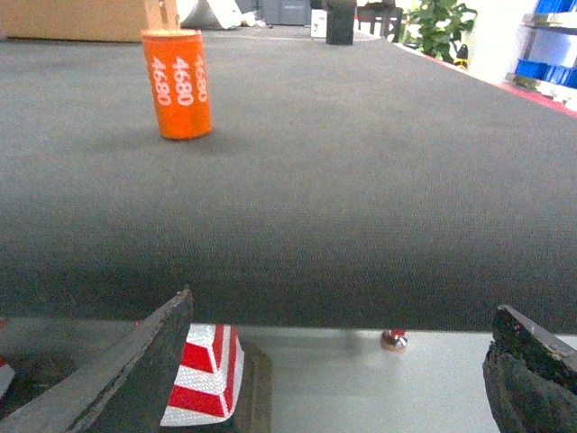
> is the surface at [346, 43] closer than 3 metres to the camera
Yes
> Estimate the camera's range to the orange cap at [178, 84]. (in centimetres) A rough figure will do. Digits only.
28
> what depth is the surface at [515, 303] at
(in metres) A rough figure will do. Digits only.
0.21
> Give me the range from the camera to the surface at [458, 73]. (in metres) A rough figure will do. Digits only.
0.68
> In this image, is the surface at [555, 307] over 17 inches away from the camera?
No
